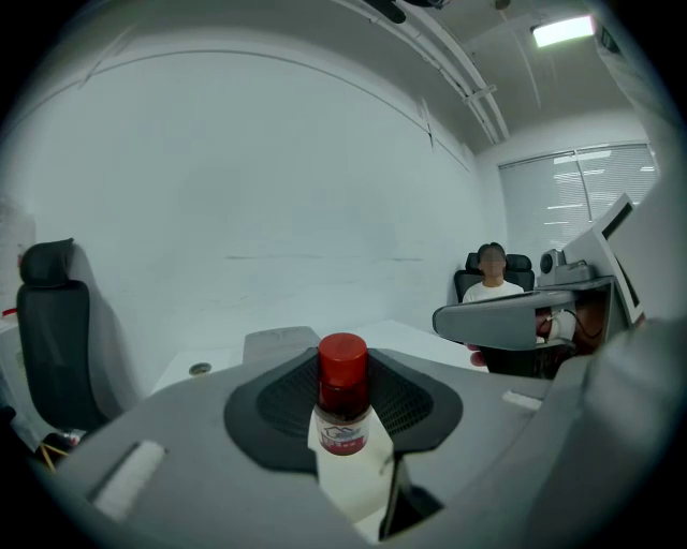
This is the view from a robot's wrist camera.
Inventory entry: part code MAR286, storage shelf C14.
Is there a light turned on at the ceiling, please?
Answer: Yes, a bright light is on at the ceiling in the upper right.
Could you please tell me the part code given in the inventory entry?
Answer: The part code in the entry is MAR286.
From the camera's point of view, is the bottle @ <344, 399> more than 20 centimeters away? Write 1 for yes and 0 for no.
Answer: 0
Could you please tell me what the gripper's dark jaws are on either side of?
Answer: The dark jaws are on either side of a small container with a red cap.
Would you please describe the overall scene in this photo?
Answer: This is a wide, fisheye view of an indoor room with pale walls, pipes along the ceiling and a window with blinds. A grey gripper with dark jaws fills the foreground, around a red-capped container. There is an empty black chair on the left, and a person in a white top sits in the background on the right.
Please compare pixel <360, 142> and the point @ <276, 344> and say which is nearer to the camera. Tell me briefly.
Answer: Going with the point @ <276, 344>.
